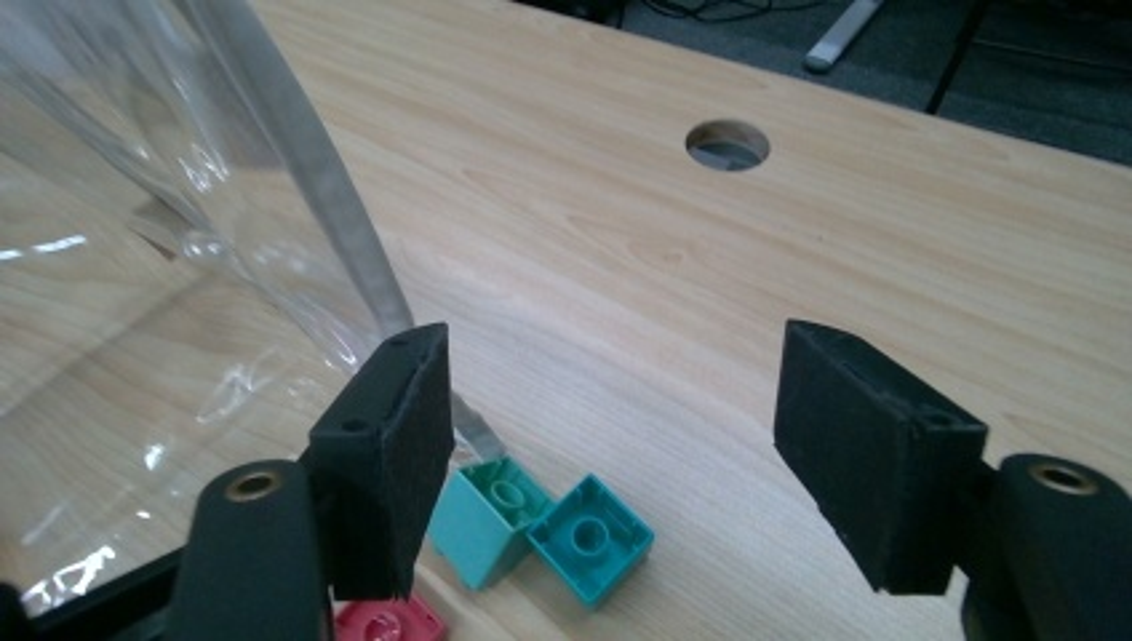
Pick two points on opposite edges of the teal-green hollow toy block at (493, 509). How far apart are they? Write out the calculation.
Actual size ≈ 4.0 cm
Endpoints: (446, 557), (528, 475)
Apparent size = sqrt((528 - 446)^2 + (557 - 475)^2) = 116 px
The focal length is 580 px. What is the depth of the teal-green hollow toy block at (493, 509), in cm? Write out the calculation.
Depth = focal length * actual size / apparent size = 580 * 4.0 / 116 = 20.0 cm
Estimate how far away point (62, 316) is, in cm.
29.8
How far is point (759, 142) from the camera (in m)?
0.347
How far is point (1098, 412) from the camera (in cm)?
23.3
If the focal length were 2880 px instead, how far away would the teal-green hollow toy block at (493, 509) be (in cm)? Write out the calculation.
Depth = focal length * actual size / apparent size = 2880 * 4.0 / 116 = 99.3 cm
